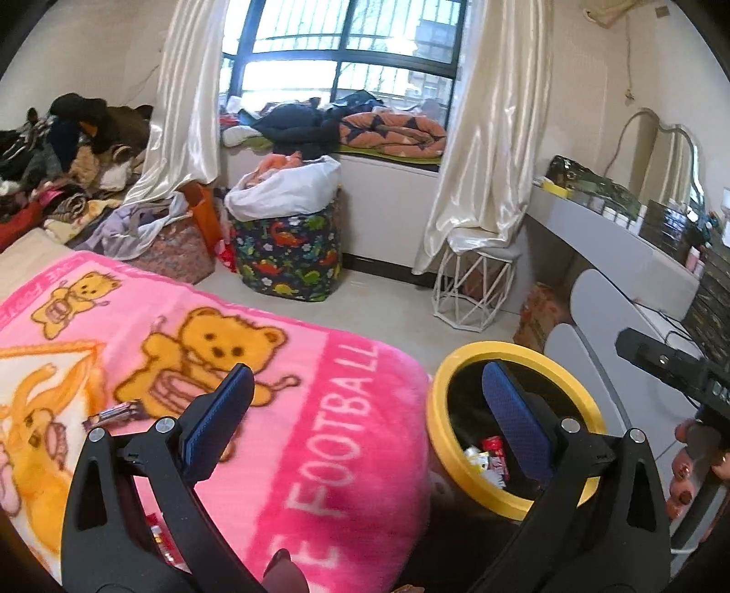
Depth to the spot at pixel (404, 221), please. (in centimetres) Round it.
142 centimetres
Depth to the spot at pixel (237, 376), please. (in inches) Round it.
4 inches
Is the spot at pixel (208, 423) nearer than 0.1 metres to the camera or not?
yes
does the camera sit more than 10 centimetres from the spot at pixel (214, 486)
yes
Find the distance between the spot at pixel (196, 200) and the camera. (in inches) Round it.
51 inches
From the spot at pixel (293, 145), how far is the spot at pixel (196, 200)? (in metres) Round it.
0.62 metres
